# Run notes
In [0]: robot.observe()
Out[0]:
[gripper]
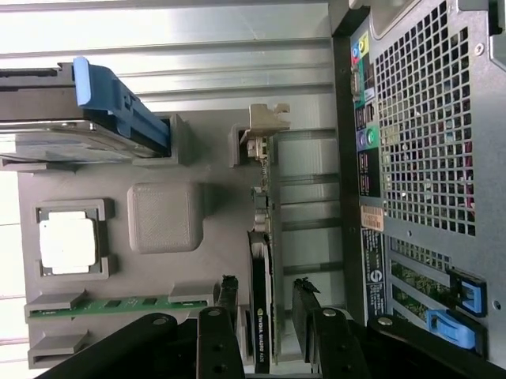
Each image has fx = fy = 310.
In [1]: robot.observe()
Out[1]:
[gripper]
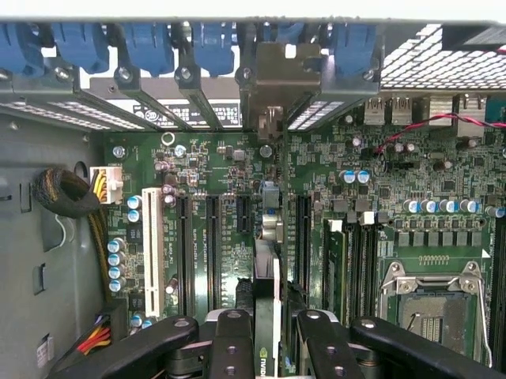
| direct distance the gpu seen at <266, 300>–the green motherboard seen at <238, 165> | 10.9 cm |
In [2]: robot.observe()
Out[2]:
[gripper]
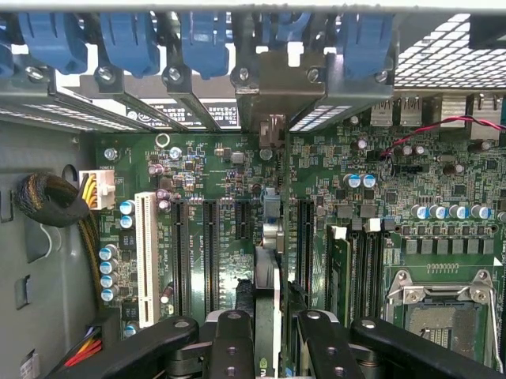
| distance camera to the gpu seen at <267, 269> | 13.9 cm |
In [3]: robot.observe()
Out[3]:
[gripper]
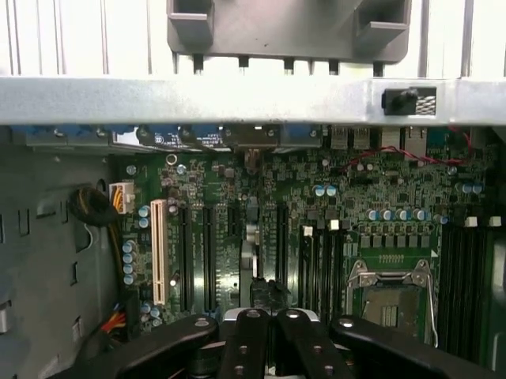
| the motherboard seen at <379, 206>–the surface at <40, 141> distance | 24.3 cm |
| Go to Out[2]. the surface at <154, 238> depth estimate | 20.0 cm |
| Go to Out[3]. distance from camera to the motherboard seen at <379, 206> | 26.5 cm |
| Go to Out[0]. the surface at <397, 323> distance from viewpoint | 9.8 cm |
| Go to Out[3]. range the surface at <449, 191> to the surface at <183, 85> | 25.2 cm |
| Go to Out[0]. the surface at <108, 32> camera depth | 26.3 cm |
